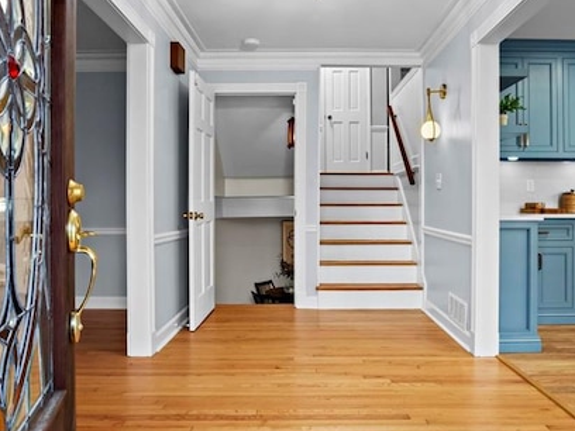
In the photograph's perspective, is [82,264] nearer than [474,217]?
No

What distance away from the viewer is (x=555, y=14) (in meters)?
3.67

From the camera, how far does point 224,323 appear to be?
4.37 metres

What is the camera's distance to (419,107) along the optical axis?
203 inches

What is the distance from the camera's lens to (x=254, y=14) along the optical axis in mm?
3835

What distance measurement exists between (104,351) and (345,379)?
1.67m

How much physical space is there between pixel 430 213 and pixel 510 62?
1.44 metres

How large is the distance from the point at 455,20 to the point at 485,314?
6.72 feet

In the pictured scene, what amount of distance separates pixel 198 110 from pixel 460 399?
279cm

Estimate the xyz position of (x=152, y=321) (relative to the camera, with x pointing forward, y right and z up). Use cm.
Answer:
(355, -85, -68)

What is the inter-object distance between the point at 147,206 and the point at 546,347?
2796 millimetres

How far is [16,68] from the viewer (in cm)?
73

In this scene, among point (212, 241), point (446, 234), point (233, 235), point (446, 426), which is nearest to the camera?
point (446, 426)

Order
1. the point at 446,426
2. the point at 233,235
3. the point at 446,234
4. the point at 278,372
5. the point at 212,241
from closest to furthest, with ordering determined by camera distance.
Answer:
the point at 446,426, the point at 278,372, the point at 446,234, the point at 212,241, the point at 233,235

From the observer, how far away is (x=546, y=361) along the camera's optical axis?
3.19 meters

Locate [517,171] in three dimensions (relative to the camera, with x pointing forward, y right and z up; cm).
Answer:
(469, 209, 40)

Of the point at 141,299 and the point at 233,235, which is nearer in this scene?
the point at 141,299

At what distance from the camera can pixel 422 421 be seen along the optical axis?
2330 mm

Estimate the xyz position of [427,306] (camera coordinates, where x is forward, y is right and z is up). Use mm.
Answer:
(4554, 1211, -783)

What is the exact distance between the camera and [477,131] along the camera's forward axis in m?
3.29

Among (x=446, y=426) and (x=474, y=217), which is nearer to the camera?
(x=446, y=426)

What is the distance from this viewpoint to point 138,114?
349 centimetres

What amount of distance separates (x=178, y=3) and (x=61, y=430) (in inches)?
132
